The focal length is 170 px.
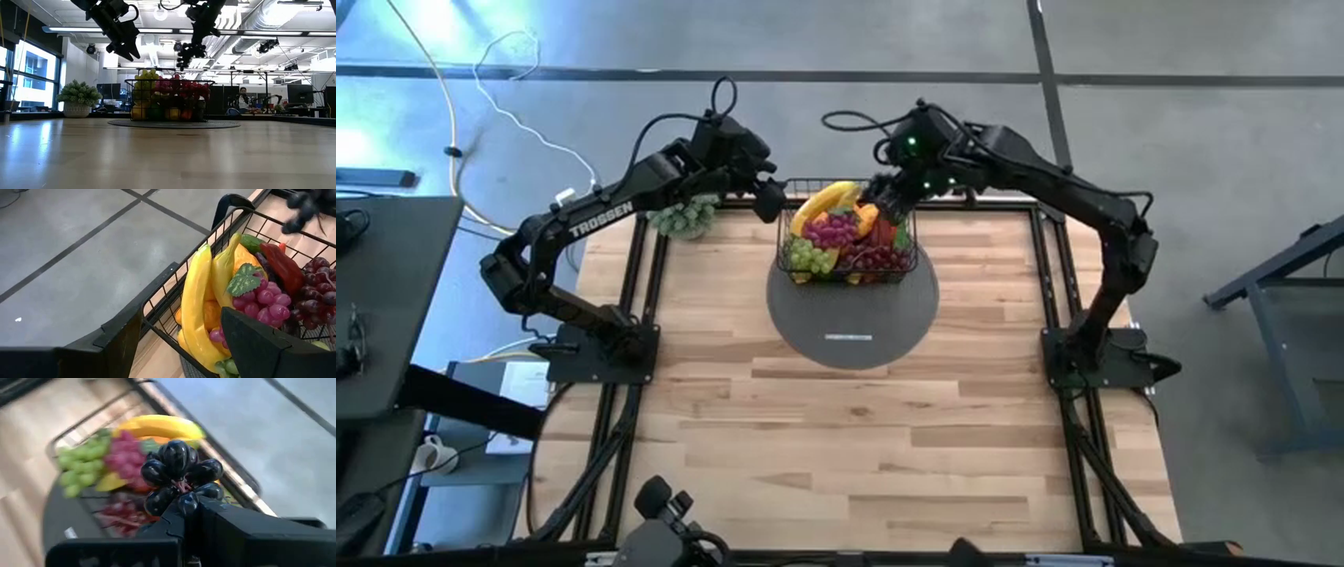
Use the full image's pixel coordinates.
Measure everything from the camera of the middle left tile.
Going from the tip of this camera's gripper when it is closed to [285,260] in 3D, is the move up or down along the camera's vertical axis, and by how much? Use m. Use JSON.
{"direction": "up", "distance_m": 0.057}

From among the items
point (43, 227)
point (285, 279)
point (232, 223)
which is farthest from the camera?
point (43, 227)

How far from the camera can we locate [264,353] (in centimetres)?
6.7

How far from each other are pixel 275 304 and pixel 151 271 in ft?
4.056

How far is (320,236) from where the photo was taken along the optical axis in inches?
17.24

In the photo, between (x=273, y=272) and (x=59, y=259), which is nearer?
(x=273, y=272)

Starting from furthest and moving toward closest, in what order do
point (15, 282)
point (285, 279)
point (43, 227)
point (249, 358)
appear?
point (43, 227) > point (15, 282) > point (285, 279) > point (249, 358)

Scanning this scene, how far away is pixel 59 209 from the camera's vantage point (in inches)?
71.86

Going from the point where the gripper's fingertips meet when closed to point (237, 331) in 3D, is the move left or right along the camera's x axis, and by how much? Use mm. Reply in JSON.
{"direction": "right", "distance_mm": 24}

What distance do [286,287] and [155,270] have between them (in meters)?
1.191

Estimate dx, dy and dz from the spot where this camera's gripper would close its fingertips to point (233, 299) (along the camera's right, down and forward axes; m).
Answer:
(0.079, 0.001, 0.124)

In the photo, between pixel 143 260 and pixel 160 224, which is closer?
pixel 143 260

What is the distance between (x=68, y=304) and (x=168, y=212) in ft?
4.133

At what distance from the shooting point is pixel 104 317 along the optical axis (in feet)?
4.031

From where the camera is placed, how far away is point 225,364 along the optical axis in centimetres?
21.5

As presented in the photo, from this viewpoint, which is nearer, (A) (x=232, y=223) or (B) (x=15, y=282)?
(A) (x=232, y=223)

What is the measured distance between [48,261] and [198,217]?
144.4 cm

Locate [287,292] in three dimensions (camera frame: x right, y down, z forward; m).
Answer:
(0.181, 0.011, 0.259)

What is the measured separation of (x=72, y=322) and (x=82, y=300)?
180 mm

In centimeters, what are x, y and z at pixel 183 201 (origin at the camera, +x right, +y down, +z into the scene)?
(15.4, -90.2, 182.5)

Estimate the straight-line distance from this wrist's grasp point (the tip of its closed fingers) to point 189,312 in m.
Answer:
0.142

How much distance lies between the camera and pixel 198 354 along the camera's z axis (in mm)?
236

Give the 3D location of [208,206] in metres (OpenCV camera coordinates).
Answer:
(0.419, -0.820, 1.769)

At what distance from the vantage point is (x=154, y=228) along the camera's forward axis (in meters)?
1.641

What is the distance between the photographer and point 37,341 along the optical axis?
116.7 centimetres

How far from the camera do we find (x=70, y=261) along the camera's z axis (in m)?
1.483

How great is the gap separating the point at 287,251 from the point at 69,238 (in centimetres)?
176.5
